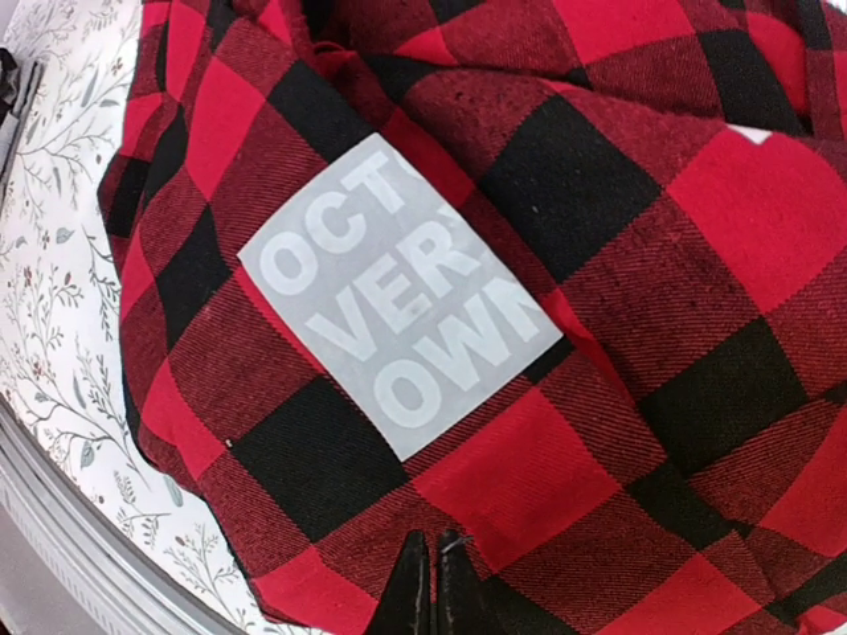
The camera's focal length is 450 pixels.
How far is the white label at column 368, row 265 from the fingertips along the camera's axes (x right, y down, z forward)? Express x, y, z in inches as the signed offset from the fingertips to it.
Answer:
-0.6, -2.5, 0.6
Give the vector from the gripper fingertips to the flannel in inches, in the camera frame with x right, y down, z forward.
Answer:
1.9, -3.5, -0.2
